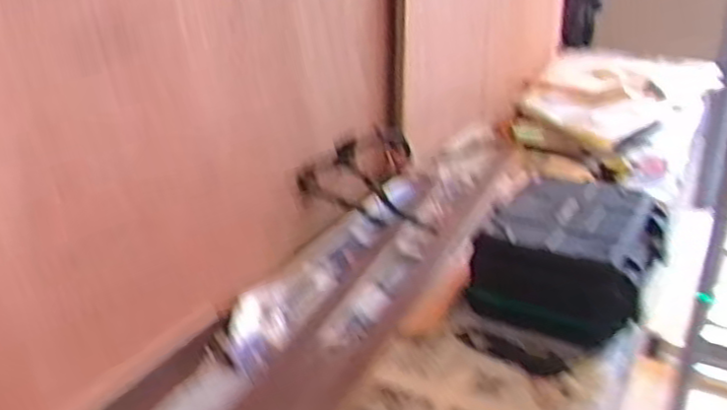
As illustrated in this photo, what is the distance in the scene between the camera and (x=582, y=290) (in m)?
0.856

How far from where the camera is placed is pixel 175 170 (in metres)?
0.857

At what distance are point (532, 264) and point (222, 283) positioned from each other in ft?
1.368

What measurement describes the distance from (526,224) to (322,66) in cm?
40.4

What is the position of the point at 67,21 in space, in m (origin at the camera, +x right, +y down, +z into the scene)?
(-0.287, -0.178, 0.683)

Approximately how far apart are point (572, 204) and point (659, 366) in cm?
119.9

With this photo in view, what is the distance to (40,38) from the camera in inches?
26.07

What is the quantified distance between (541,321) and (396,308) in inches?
8.19

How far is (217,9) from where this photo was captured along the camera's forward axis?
86.7 cm

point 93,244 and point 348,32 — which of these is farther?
point 348,32

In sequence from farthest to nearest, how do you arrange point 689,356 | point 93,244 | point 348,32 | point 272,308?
1. point 689,356
2. point 348,32
3. point 272,308
4. point 93,244

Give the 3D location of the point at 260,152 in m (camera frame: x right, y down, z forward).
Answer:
(-0.147, -0.075, 1.005)

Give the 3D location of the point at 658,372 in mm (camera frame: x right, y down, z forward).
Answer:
(828, 469, 1979)

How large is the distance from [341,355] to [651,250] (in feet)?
1.522

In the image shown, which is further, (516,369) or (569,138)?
(569,138)

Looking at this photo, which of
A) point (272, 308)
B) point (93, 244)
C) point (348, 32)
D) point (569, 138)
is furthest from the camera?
point (569, 138)

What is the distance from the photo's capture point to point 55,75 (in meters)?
0.681

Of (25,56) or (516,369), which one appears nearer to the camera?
(25,56)

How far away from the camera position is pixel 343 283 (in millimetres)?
1068

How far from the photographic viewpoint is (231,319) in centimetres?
96.2

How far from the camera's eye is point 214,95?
0.891 metres

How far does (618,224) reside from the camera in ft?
3.133

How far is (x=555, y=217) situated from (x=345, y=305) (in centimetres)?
31.8
